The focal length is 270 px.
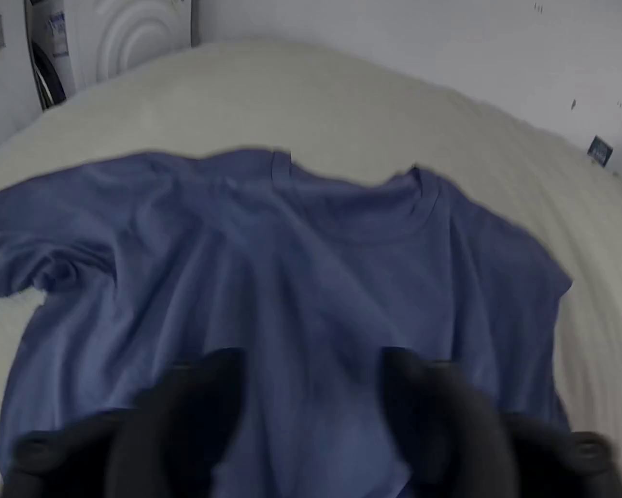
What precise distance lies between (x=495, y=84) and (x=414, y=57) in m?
0.335

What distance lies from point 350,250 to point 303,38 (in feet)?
3.211

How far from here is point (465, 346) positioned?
0.166 metres

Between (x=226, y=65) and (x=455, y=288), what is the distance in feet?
1.948

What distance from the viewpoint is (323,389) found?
135 millimetres

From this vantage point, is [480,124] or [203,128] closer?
[203,128]

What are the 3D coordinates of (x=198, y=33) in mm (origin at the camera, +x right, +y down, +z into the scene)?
(-472, -877, 834)

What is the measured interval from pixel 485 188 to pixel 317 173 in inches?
9.25

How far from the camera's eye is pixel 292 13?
741 mm

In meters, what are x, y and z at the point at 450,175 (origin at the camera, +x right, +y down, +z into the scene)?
(0.180, -0.092, 0.315)

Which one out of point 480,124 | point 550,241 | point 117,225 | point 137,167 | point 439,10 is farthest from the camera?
point 439,10

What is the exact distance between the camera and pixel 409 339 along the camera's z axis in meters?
0.161

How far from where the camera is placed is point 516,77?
2.292 feet

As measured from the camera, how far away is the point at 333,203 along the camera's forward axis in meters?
0.219

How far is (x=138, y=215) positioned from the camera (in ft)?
0.570

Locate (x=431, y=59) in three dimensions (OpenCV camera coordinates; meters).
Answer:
(0.432, -0.670, 0.762)

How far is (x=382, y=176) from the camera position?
0.935 feet

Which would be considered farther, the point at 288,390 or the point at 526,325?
the point at 526,325

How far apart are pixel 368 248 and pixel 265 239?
0.076 m

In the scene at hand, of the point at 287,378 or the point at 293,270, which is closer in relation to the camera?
the point at 287,378

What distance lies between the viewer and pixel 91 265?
0.494 feet

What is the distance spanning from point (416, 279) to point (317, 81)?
0.452 m

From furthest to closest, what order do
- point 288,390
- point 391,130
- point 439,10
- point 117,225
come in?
point 439,10 > point 391,130 > point 117,225 > point 288,390
